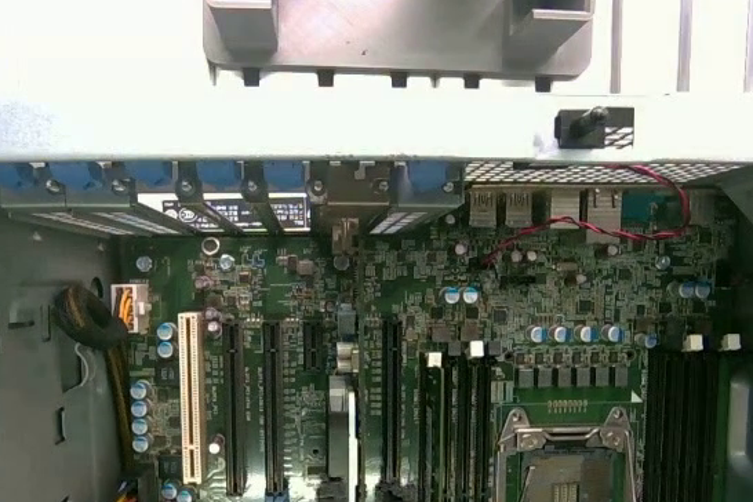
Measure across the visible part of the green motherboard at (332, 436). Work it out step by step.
Physical size ≈ 26.9 cm
Opposite edges: (139, 451), (645, 413)
Size in the image = √((645 − 139)² + (451 − 413)²) = 507 px
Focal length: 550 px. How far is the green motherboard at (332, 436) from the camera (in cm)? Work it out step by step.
Distance from the camera = focal length × physical size / size in the image = 550 × 26.9 / 507 = 29.2 cm
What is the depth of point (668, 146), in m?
0.13
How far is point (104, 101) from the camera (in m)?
0.12
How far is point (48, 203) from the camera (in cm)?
16.7
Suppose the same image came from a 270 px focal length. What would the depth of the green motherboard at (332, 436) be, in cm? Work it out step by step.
Distance from the camera = focal length × physical size / size in the image = 270 × 26.9 / 507 = 14.3 cm
